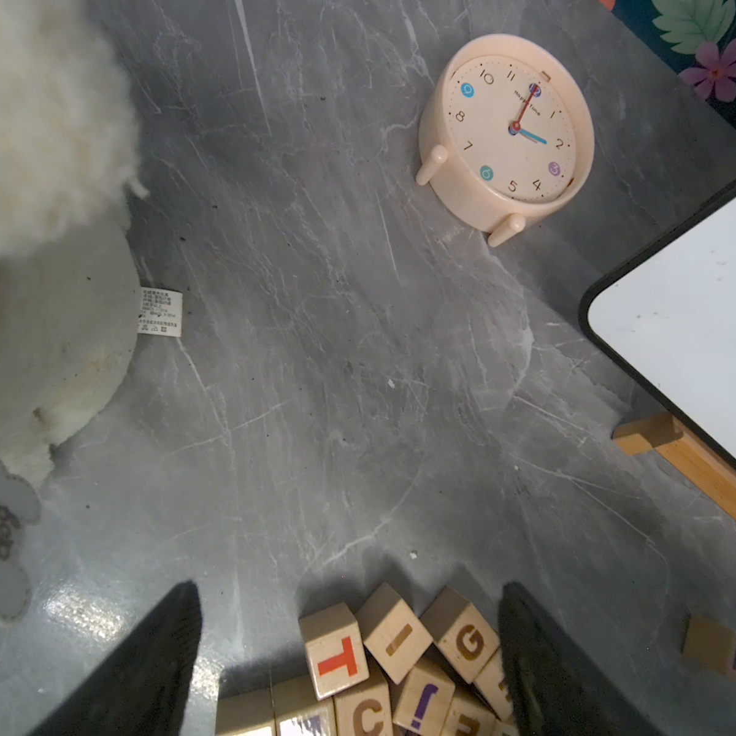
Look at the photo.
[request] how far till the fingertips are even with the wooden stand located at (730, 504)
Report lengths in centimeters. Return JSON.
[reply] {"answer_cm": 14.2}
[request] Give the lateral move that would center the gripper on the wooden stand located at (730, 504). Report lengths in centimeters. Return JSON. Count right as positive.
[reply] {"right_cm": 24.7}
